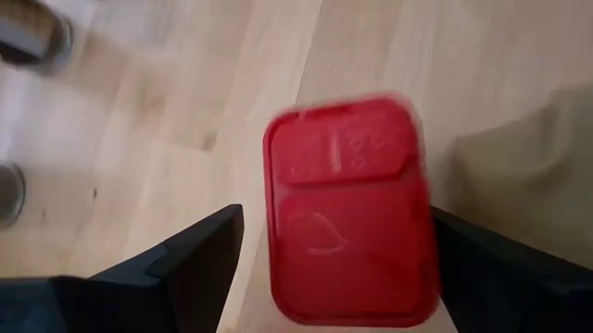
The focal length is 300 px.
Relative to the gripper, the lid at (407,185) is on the right.
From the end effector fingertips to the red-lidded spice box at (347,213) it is 2.5cm.
